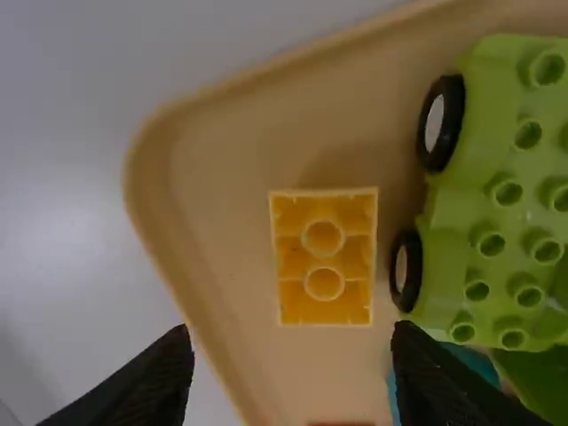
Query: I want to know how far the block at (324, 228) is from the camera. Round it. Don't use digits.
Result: eleven centimetres
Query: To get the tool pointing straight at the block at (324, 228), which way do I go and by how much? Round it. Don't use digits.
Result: one centimetre right; two centimetres up
